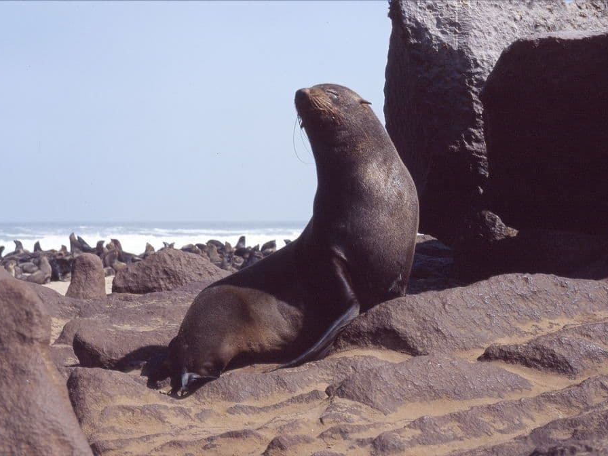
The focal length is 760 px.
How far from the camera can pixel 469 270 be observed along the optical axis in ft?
23.8

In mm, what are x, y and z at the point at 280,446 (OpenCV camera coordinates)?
(-95, 892, 3116)

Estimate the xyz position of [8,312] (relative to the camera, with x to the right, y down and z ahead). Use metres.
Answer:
(-0.95, 0.27, 2.47)

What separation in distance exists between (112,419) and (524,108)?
456cm

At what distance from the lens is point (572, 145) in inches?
260

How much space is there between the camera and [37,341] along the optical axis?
2486 mm

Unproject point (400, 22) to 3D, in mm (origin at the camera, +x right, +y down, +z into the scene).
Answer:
(931, -1989, 7366)

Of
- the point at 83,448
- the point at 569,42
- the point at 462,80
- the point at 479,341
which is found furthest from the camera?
the point at 462,80

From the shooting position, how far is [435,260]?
8153mm

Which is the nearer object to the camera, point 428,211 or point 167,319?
point 167,319

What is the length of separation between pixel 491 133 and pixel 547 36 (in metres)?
1.04

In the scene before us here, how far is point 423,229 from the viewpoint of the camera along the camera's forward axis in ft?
26.3

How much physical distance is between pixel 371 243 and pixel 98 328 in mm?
2022

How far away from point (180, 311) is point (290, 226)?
212ft

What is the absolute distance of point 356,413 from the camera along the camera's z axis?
3.44m

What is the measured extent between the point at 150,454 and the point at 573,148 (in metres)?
4.81

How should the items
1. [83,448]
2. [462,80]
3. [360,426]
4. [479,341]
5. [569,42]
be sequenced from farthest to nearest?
[462,80]
[569,42]
[479,341]
[360,426]
[83,448]

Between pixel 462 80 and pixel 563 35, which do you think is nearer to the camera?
pixel 563 35

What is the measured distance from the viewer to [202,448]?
127 inches

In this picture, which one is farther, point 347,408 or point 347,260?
point 347,260

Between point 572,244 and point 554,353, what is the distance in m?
2.66

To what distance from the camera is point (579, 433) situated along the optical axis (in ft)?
9.62

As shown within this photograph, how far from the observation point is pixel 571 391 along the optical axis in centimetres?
350
